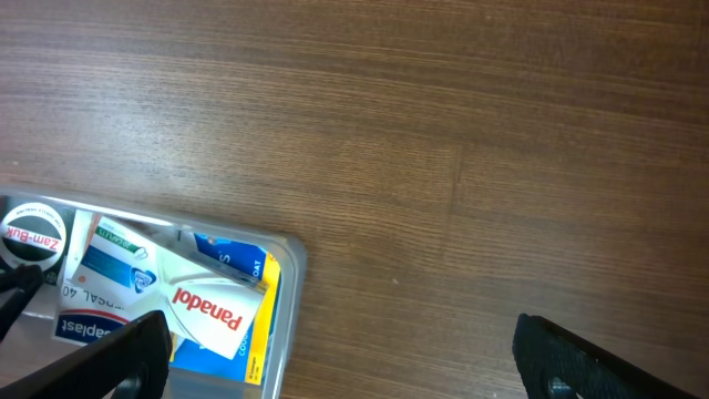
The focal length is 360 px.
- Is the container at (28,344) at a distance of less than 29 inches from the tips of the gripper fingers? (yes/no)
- Yes
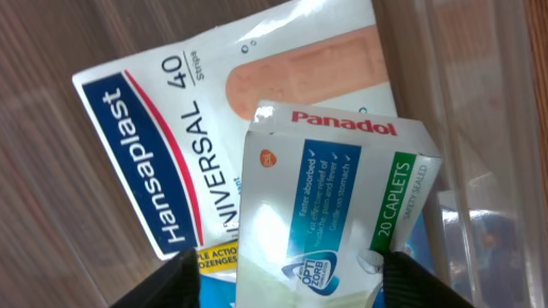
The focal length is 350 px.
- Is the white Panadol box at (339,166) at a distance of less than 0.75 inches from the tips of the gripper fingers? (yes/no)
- No
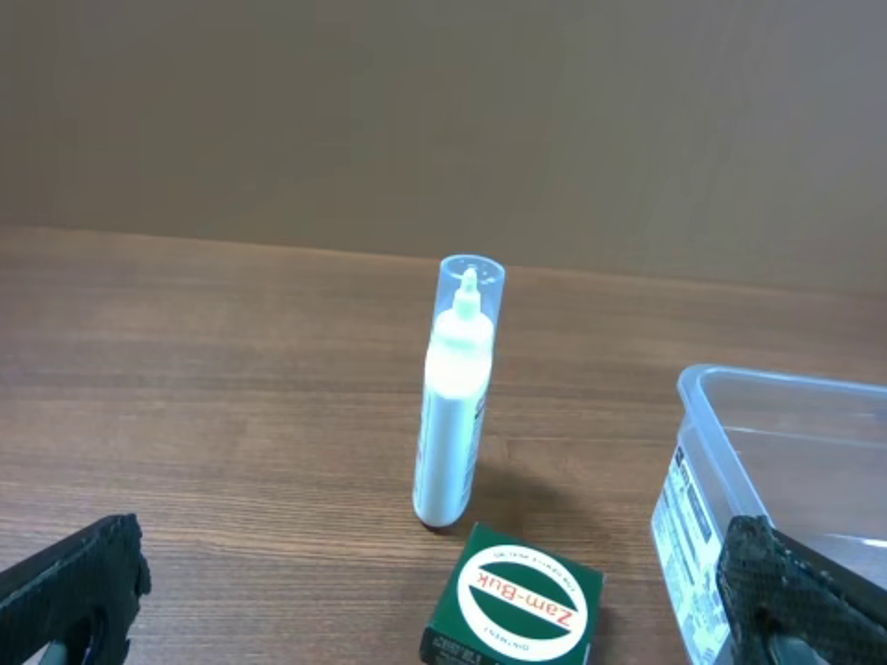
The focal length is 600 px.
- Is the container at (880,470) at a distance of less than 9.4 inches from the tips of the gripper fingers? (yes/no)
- No
